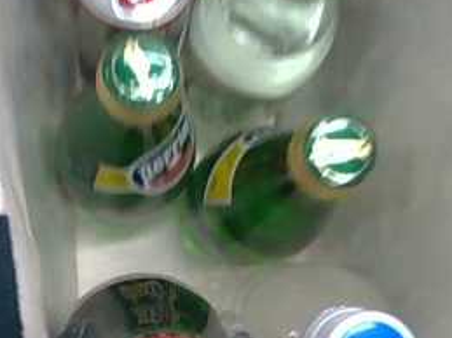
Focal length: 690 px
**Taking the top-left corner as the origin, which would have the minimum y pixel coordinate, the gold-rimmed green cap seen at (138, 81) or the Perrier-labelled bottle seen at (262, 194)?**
the gold-rimmed green cap

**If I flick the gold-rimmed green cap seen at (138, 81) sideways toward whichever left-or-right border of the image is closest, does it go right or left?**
left

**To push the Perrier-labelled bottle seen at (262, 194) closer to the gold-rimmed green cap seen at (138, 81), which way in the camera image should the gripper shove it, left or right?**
left

